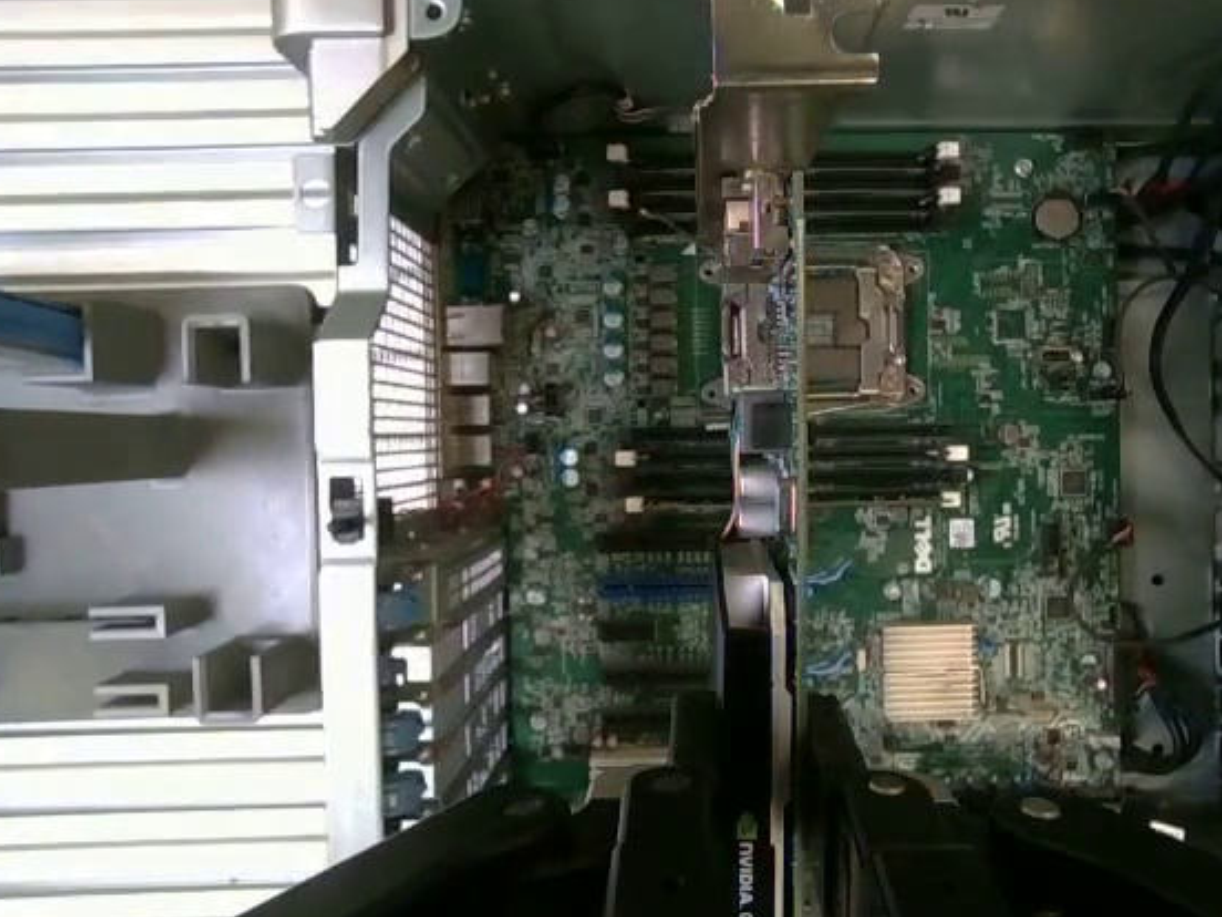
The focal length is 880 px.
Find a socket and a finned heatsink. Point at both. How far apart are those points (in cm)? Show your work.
Socket: at (844, 324), depth ≈ 39.8 cm
Finned heatsink: at (937, 681), depth ≈ 40.0 cm
Gap across the image ≈ 16.9 cm
Depth gap = 40.0 - 39.8 = 0.2 cm
Straight-line distance = √(gap across the image² + depth gap²) = √(16.9² + 0.2²) = 16.9 cm
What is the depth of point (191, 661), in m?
0.417
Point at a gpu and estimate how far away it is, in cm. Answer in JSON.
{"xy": [753, 884], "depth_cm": 14.8}
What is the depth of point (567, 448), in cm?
39.9
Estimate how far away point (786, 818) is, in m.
0.146
